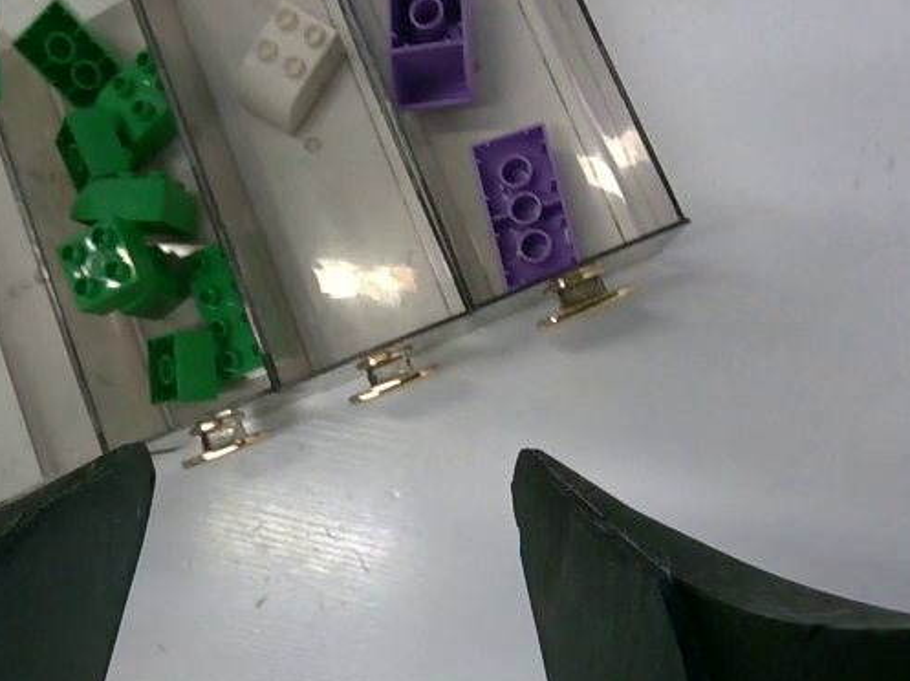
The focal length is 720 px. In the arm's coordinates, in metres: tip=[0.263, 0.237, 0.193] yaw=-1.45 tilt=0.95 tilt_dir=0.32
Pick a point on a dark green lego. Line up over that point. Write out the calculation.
Dark green lego: pixel (77, 64)
Where the gripper would land: (455, 436)
Error right in the picture ~ -0.174 m
Error up in the picture ~ 0.177 m
Picture right, in the arm's axes = (cos(yaw), sin(yaw)) = (cos(-1.45), sin(-1.45)) = (0.121, -0.993)
Picture up, in the arm's axes = (-sin(yaw), cos(yaw)) = (0.993, 0.121)
Move = error right * picture right + error up * picture up = -0.174 * (0.121, -0.993) + 0.177 * (0.993, 0.121) = (0.155, 0.194) m
Target = tip + move = (0.263, 0.237) + (0.155, 0.194) = (0.418, 0.431) m
Length of the move = sqrt(0.155**2 + 0.194**2) = 0.248 m
Lined up before moving (within 0.02 m)? 0.248 >= 0.02, so no
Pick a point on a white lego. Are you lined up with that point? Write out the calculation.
White lego: pixel (293, 59)
Where the gripper would land: (455, 436)
Error right in the picture ~ -0.065 m
Error up in the picture ~ 0.167 m
Picture right, in the arm's axes = (cos(yaw), sin(yaw)) = (cos(-1.45), sin(-1.45)) = (0.121, -0.993)
Picture up, in the arm's axes = (-sin(yaw), cos(yaw)) = (0.993, 0.121)
Move = error right * picture right + error up * picture up = -0.065 * (0.121, -0.993) + 0.167 * (0.993, 0.121) = (0.158, 0.085) m
Target = tip + move = (0.263, 0.237) + (0.158, 0.085) = (0.421, 0.322) m
Length of the move = sqrt(0.158**2 + 0.085**2) = 0.179 m
Lined up (within 0.02 m)? 0.179 >= 0.02, so no
